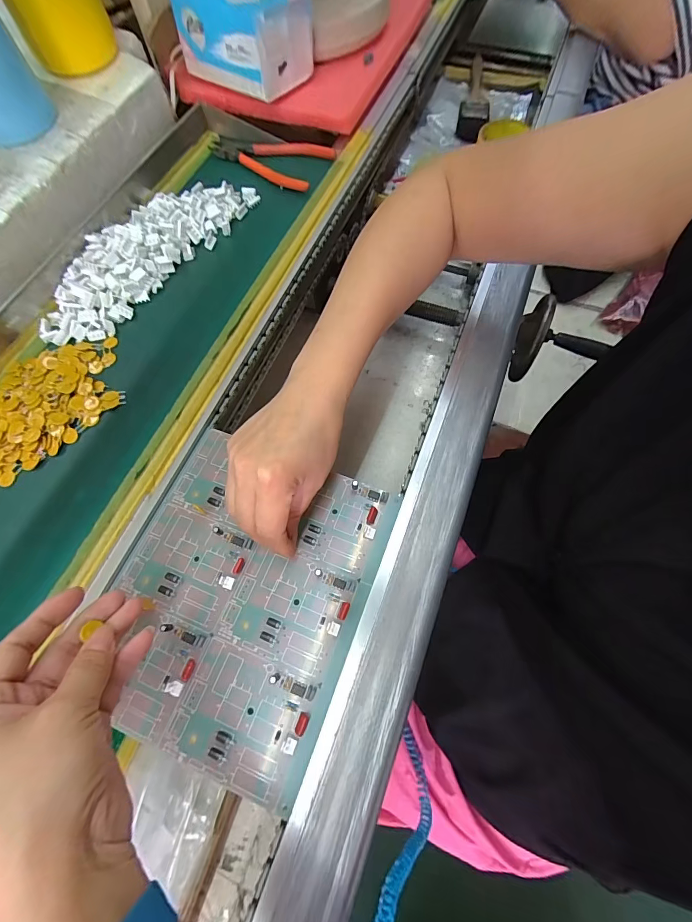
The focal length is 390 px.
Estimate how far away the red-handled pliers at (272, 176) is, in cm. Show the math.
Edges: (211, 151), (337, 157)
Physical size across the line of sight ≈ 15.4 cm
Apparent size = sqrt((337 - 211)^2 + (157 - 151)^2) = 126 px
Depth = focal length * physical size / apparent size = 390 * 15.4 / 126 = 47.7 cm
